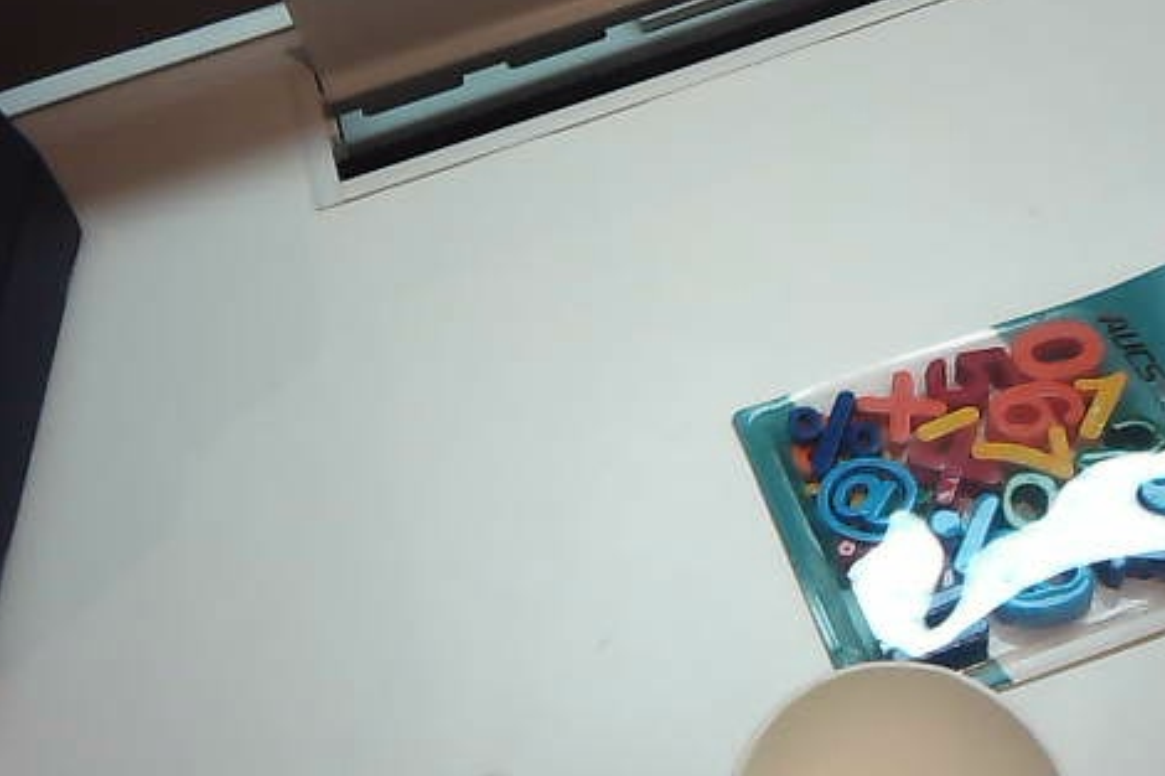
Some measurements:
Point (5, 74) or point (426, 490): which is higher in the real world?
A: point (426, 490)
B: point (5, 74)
B: point (5, 74)
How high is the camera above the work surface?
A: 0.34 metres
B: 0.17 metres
A: 0.34 metres
